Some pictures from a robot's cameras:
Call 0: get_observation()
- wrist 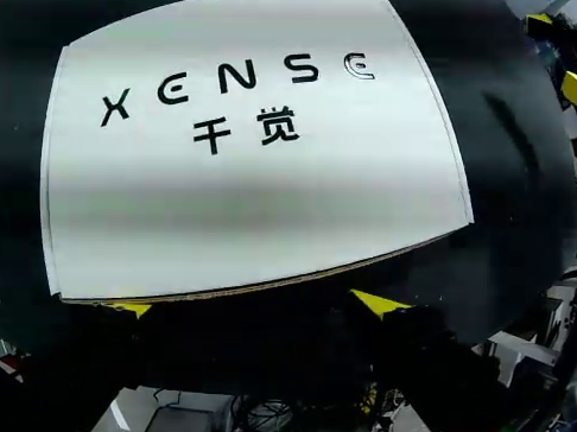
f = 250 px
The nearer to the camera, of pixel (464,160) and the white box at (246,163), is the white box at (246,163).
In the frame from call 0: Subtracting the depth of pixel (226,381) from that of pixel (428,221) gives -27 millimeters.
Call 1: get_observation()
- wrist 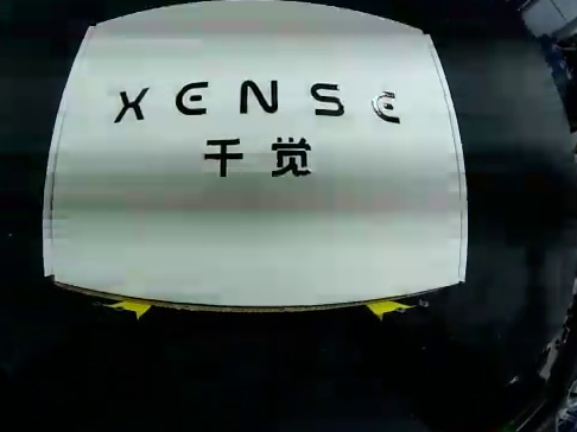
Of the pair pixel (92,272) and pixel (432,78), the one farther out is pixel (432,78).
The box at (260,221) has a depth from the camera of 78 millimeters.
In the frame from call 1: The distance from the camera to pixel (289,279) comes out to 79 millimeters.
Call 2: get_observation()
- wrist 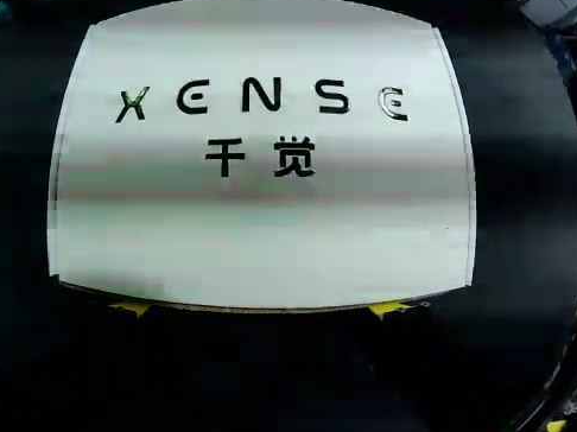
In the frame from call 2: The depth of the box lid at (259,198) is 80 millimeters.
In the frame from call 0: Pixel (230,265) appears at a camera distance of 84 millimeters.
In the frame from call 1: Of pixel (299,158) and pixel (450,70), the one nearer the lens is pixel (299,158).
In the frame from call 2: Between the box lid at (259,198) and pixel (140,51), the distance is 81 millimeters.
